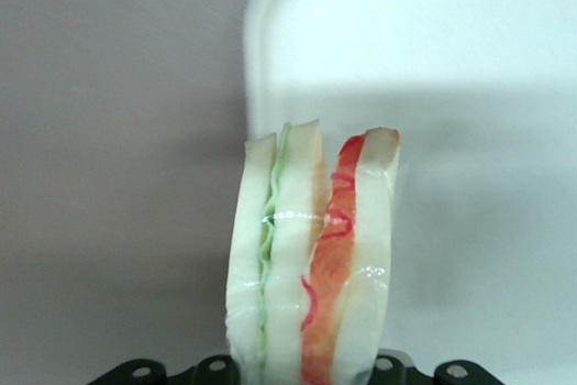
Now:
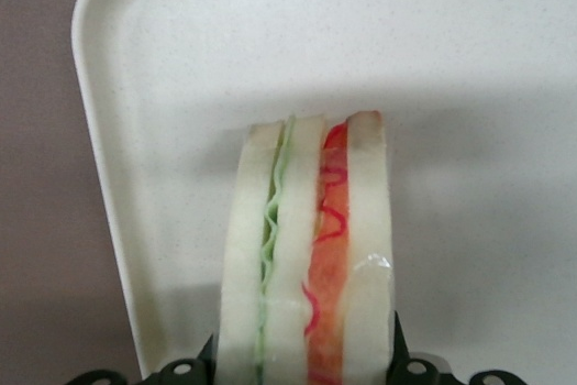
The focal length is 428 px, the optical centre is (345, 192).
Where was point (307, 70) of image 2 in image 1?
[429, 63]
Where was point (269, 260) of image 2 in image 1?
moved
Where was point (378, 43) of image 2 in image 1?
[490, 44]
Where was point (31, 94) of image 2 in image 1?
[199, 68]
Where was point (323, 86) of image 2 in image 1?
[440, 77]
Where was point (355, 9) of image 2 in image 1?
[475, 15]
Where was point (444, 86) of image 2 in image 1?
[539, 83]
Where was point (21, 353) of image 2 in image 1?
[157, 284]
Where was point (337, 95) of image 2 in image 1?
[451, 85]
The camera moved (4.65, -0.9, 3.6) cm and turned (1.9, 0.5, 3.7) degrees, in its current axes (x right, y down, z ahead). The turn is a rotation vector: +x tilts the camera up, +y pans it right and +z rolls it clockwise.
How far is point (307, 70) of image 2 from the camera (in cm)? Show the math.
In image 1: (429, 63)
Lens distortion: small
Corrected for the turn = (429, 63) rotated by (-1.9, -0.5, -3.7) degrees = (416, 74)
Shift in x = 416 - 307 = 109 px
Pixels from centre = 416 - 345 = 71 px
Depth = (focal length * move right - pixels from centre * move ahead) / shift = (428 * 4.65 - 71 * 3.6) / 109 = (1990.2 - 255.6) / 109 = 1734.6 / 109 = 15.9 cm
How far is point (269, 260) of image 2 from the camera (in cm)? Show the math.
In image 1: it moved, so can't triangulate
Depth by eye: about 11.6 cm
